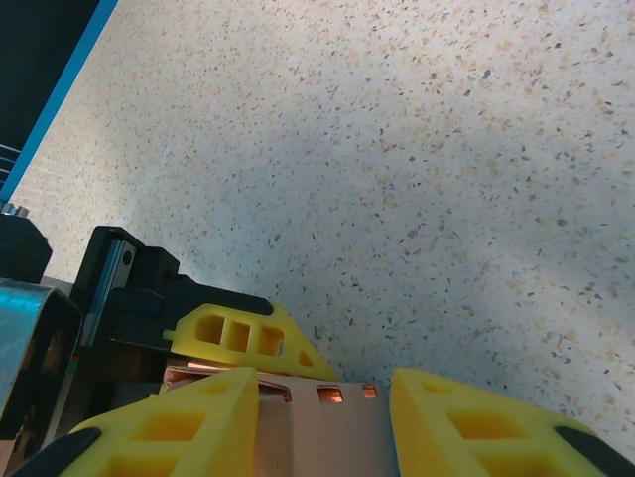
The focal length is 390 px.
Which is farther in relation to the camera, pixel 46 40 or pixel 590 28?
pixel 46 40

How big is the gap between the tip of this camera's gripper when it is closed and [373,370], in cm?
10.2

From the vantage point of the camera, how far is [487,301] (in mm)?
166

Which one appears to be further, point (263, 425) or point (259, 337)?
point (259, 337)

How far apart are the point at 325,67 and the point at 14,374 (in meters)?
0.224

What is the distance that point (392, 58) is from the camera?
216mm

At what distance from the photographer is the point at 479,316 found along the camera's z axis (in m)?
0.167

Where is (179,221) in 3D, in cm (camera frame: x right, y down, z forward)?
(-10.7, -1.6, 29.6)

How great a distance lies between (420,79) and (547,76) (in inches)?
2.36

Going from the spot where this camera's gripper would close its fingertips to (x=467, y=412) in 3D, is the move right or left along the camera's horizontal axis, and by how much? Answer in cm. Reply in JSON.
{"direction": "right", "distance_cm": 2.6}

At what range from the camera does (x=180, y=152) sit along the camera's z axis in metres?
0.314

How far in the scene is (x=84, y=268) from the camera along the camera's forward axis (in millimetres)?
147

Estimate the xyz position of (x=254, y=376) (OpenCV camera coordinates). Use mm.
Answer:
(-15, 31, 89)

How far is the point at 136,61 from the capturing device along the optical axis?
387 millimetres

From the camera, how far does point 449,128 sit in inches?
7.49

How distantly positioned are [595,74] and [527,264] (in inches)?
3.30

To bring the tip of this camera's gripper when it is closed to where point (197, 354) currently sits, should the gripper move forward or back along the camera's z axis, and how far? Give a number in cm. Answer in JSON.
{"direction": "forward", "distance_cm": 4.4}

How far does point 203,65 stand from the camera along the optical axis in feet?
1.046

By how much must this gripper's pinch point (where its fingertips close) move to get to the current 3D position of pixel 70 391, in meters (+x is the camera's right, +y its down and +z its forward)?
(-0.083, 0.014, 0.034)

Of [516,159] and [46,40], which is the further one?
[46,40]

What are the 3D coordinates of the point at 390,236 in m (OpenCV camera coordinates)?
(0.036, -0.003, 0.197)

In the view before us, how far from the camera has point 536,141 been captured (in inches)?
6.58

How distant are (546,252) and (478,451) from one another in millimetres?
124

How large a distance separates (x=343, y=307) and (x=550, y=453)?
0.488 ft

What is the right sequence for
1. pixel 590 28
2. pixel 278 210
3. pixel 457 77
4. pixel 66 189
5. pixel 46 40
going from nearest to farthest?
pixel 590 28, pixel 457 77, pixel 278 210, pixel 66 189, pixel 46 40

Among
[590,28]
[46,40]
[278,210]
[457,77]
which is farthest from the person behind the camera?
[46,40]

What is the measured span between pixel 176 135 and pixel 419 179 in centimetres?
21.9
